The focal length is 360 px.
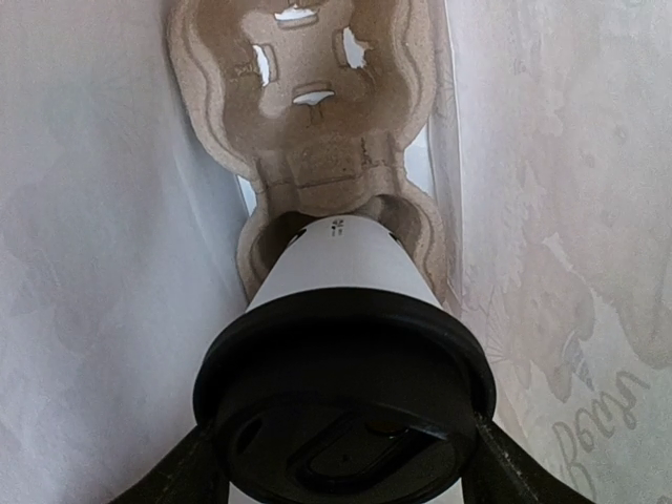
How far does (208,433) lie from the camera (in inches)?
3.14

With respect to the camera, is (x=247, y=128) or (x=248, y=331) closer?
(x=248, y=331)

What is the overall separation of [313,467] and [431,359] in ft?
0.145

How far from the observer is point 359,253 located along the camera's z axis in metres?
0.116

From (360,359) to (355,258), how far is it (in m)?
0.043

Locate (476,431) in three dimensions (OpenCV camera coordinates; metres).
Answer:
(0.033, 0.044, 0.075)

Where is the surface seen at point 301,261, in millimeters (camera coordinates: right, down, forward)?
(-13, 4, 117)

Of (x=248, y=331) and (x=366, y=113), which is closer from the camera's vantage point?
(x=248, y=331)

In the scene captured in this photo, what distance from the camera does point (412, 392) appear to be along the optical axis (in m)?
0.069

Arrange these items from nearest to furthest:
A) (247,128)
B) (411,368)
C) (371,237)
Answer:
1. (411,368)
2. (371,237)
3. (247,128)

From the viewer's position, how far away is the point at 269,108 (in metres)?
0.163

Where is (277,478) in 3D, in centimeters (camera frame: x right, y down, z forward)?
(-1.7, 6.2, 8.2)

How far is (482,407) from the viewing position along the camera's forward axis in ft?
0.288

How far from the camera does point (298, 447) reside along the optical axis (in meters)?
0.079

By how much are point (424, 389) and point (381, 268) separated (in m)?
0.043

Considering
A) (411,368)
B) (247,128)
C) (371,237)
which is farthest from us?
(247,128)

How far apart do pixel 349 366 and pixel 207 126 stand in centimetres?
12.4

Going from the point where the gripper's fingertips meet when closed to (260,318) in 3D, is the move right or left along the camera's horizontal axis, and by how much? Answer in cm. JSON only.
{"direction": "left", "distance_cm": 2.0}

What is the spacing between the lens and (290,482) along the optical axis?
83mm

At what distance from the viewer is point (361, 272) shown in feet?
0.325

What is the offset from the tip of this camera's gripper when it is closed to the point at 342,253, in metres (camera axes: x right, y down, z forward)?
(-0.001, -0.053, 0.024)

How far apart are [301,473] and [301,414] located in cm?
2.6

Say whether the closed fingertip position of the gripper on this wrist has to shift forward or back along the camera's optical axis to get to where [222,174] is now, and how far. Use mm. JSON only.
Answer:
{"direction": "forward", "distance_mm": 85}

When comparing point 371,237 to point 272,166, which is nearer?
point 371,237

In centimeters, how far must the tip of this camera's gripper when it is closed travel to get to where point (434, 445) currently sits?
2.7

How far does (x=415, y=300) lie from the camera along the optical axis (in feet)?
0.269

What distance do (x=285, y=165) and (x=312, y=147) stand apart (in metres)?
0.017
